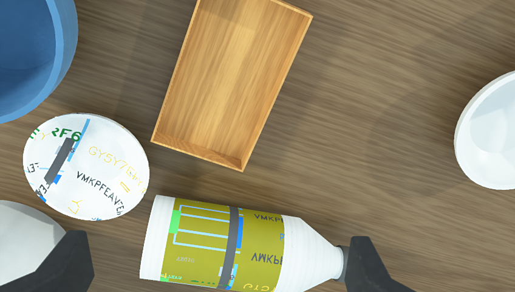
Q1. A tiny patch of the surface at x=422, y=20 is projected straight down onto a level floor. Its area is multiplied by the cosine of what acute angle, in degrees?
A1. 0°

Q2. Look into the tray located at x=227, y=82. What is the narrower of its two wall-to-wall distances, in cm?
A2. 7 cm

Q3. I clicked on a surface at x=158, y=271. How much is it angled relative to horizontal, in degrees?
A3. 9°

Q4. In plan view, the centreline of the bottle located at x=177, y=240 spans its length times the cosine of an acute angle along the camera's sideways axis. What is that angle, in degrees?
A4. 13°

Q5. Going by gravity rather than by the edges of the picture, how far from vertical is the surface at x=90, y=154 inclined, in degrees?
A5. 90°

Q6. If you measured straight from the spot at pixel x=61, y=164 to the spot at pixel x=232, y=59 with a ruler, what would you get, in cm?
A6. 16 cm

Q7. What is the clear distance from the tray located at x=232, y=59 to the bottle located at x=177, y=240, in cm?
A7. 3 cm

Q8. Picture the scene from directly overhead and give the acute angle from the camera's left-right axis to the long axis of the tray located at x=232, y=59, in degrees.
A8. 67°

